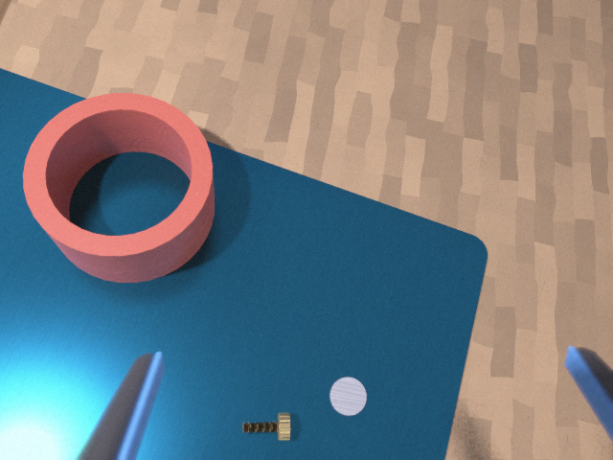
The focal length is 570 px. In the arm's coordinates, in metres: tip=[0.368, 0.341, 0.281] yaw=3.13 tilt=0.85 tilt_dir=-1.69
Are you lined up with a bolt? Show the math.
Bolt: pixel (272, 426)
Spot straight below the gripper: (274, 424)
Error right in the image ≈ -0.001 m
Error up in the image ≈ -0.001 m
Image right, in the arm's axes = (cos(yaw), sin(yaw)) = (cos(3.13), sin(3.13)) = (-1.000, 0.012)
Image up, in the arm's axes = (-sin(yaw), cos(yaw)) = (-0.012, -1.000)
Move = error right × image right + error up × image up = -0.001 × (-1.000, 0.012) + (-0.001) × (-0.012, -1.000) = (0.001, 0.001) m
New position = tip + move = (0.368, 0.341) + (0.001, 0.001) = (0.369, 0.342) m
Distance to move = √(0.001² + 0.001²) = 0.001 m
Lined up (within 0.02 m)? 0.001 < 0.02, so yes
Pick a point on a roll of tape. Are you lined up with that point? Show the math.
Roll of tape: pixel (102, 140)
Spot straight below the gripper: (274, 424)
Error right in the image ≈ -0.107 m
Error up in the image ≈ 0.161 m
Image right, in the arm's axes = (cos(yaw), sin(yaw)) = (cos(3.13), sin(3.13)) = (-1.000, 0.012)
Image up, in the arm's axes = (-sin(yaw), cos(yaw)) = (-0.012, -1.000)
Move = error right × image right + error up × image up = -0.107 × (-1.000, 0.012) + 0.161 × (-0.012, -1.000) = (0.105, -0.162) m
New position = tip + move = (0.368, 0.341) + (0.105, -0.162) = (0.473, 0.179) m
Distance to move = √(0.105² + (-0.162)²) = 0.193 m
Lined up (within 0.02 m)? 0.193 ≥ 0.02, so no
